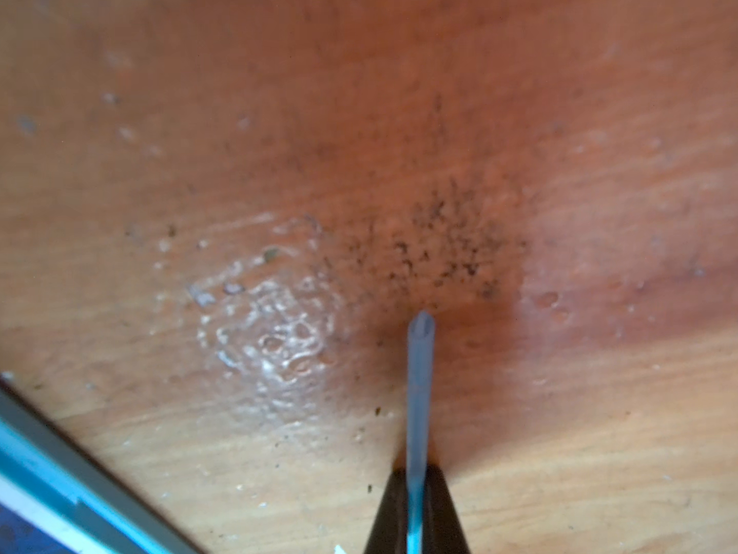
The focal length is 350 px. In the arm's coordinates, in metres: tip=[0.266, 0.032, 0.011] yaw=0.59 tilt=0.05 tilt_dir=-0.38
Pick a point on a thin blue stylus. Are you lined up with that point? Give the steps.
Thin blue stylus: at (421, 374)
Where the gripper would land: (420, 488)
Gap right in the picture ≈ -0.001 m
Gap up in the picture ≈ 0.040 m
Picture right, in the arm's axes = (cos(yaw), sin(yaw)) = (cos(0.59), sin(0.59)) = (0.831, 0.556)
Picture up, in the arm's axes = (-sin(yaw), cos(yaw)) = (-0.556, 0.831)
Move = gap right · picture right + gap up · picture up = -0.001 · (0.831, 0.556) + 0.040 · (-0.556, 0.831) = (-0.023, 0.033) m
New position = tip + move = (0.266, 0.032) + (-0.023, 0.033) = (0.243, 0.065) m
Length of the move = √((-0.023)² + 0.033²) = 0.040 m
Lined up (within 0.02 m)? 0.040 ≥ 0.02, so no
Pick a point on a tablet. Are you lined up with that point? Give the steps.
Tablet: at (15, 460)
Where the gripper would land: (420, 488)
Gap right in the picture ≈ -0.096 m
Gap up in the picture ≈ 0.018 m
Picture right, in the arm's axes = (cos(yaw), sin(yaw)) = (cos(0.59), sin(0.59)) = (0.831, 0.556)
Picture up, in the arm's axes = (-sin(yaw), cos(yaw)) = (-0.556, 0.831)
Move = gap right · picture right + gap up · picture up = -0.096 · (0.831, 0.556) + 0.018 · (-0.556, 0.831) = (-0.090, -0.038) m
New position = tip + move = (0.266, 0.032) + (-0.090, -0.038) = (0.176, -0.006) m
Length of the move = √((-0.090)² + (-0.038)²) = 0.098 m
Lined up (within 0.02 m)? 0.098 ≥ 0.02, so no
